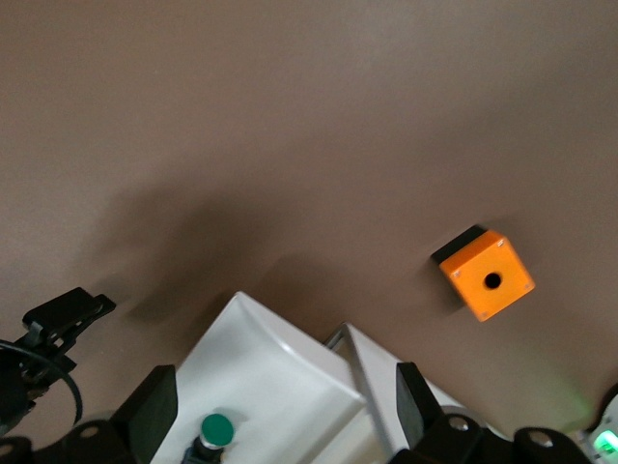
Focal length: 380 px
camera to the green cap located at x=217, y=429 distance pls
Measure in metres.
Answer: 0.408 m
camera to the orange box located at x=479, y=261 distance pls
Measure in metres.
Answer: 0.415 m
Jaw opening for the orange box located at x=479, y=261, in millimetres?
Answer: 78 mm
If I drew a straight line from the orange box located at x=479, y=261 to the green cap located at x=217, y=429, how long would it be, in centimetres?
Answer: 34.4 cm
